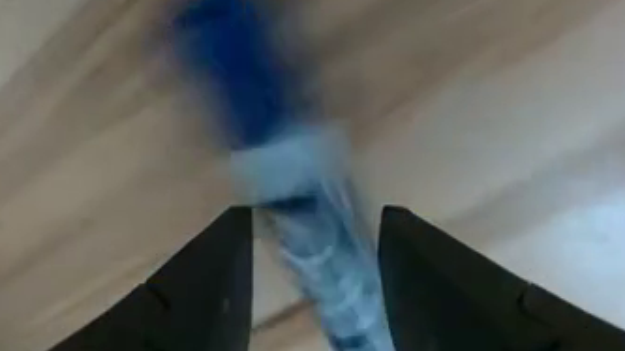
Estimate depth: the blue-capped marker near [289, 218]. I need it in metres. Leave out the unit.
0.118
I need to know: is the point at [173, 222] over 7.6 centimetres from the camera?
yes
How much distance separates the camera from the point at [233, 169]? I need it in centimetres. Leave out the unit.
12.2
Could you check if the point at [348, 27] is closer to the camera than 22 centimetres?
yes
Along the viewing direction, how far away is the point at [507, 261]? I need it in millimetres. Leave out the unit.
141
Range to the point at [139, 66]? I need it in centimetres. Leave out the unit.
10.8
